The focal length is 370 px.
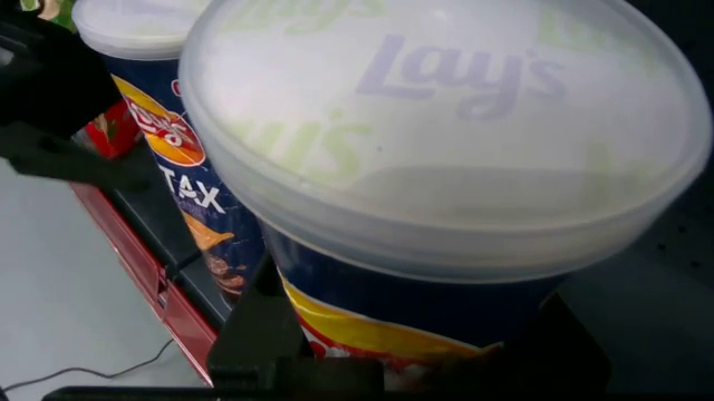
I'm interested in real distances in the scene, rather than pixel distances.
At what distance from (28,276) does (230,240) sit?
154.7 centimetres

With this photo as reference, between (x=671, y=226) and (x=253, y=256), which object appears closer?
(x=253, y=256)

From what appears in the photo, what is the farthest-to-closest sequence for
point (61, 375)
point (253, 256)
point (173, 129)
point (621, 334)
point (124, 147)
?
point (61, 375) → point (124, 147) → point (621, 334) → point (253, 256) → point (173, 129)

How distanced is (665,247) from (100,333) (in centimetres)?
141.9

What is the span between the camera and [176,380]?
1079mm

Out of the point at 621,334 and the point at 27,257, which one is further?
the point at 27,257

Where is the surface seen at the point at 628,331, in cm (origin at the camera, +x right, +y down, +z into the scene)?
(20.3, 9.7, 27.6)

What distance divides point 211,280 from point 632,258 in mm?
353

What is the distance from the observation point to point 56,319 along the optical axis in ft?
3.907

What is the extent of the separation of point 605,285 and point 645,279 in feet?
0.120

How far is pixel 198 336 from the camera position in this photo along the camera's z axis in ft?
0.880

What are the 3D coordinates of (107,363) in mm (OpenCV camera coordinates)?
(-749, 488, 1106)

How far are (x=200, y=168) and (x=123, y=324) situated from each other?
1.291 meters

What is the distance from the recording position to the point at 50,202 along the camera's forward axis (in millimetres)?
1461

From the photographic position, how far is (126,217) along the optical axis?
1.116 feet

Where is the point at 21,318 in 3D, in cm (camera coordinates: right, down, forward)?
(-108.3, 37.6, 119.2)

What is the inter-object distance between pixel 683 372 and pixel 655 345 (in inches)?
0.79

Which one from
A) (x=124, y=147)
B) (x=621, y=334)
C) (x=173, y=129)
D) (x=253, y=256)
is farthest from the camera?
(x=124, y=147)

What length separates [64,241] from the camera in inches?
53.57

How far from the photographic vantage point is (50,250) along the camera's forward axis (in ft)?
4.391

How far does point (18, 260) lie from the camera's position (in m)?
1.315

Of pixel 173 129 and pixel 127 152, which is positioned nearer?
pixel 173 129

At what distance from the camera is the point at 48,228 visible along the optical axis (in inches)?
54.81
